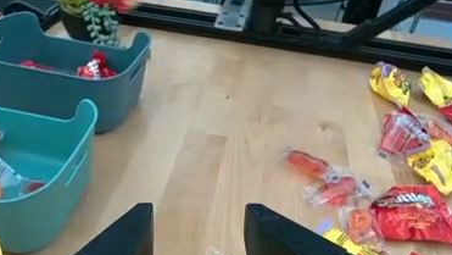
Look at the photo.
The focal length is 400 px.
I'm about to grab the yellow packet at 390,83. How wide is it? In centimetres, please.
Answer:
5.8 cm
